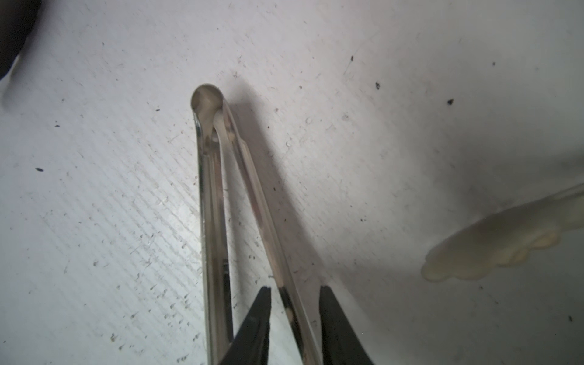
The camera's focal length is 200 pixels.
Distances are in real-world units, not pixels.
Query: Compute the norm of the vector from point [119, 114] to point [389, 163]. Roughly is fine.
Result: ~16 centimetres
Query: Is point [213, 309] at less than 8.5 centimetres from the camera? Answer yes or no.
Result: no
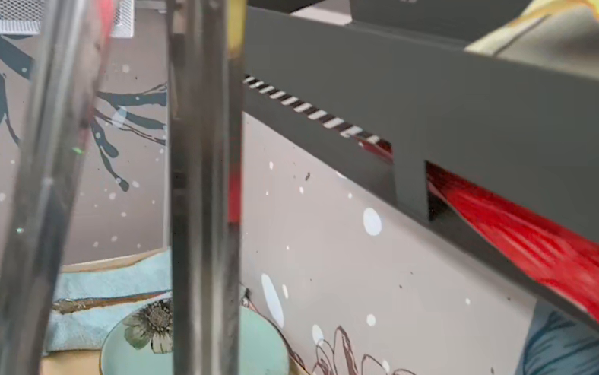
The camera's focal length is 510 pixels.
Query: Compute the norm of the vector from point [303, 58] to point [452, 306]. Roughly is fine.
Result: ~27 centimetres
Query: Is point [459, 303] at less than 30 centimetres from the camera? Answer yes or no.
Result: no
